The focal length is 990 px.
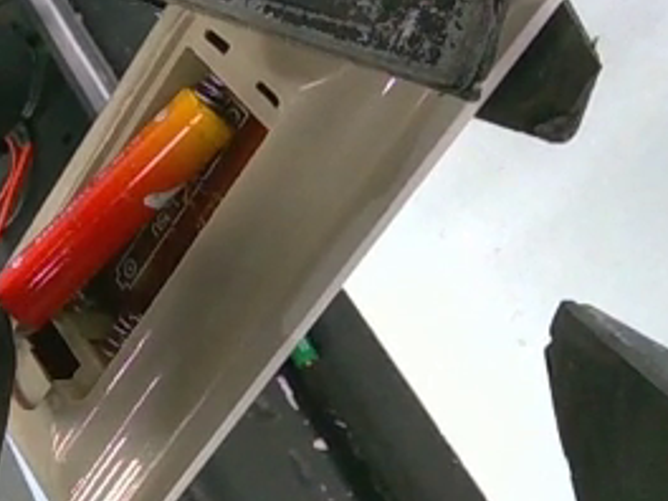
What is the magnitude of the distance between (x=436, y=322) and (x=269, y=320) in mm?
249

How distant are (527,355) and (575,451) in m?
0.225

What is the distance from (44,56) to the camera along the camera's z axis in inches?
18.21

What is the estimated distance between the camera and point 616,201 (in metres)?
0.359

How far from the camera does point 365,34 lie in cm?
11.1

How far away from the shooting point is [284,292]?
13.4 centimetres

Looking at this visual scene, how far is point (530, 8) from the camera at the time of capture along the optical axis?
0.120 m

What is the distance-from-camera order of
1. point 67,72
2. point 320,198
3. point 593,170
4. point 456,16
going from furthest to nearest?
point 67,72, point 593,170, point 320,198, point 456,16

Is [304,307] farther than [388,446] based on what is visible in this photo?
No

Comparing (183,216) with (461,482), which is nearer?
(183,216)

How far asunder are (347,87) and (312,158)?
0.41 inches

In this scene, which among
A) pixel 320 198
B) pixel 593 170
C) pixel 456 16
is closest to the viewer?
pixel 456 16

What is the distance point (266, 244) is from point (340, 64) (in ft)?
0.085

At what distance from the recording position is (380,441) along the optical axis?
15.21 inches

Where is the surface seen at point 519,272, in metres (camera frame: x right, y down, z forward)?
(0.068, 0.008, 0.370)

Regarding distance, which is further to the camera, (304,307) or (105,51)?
(105,51)

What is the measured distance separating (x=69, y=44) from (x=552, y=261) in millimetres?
254

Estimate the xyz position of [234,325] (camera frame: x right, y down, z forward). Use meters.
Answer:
(-0.014, 0.010, 0.137)

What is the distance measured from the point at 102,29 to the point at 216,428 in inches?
14.47

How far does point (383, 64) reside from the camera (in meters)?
0.111

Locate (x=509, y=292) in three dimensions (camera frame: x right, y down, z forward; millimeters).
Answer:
(64, 15, 370)

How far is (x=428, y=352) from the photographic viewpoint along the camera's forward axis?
14.96 inches

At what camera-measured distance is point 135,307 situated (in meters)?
0.152
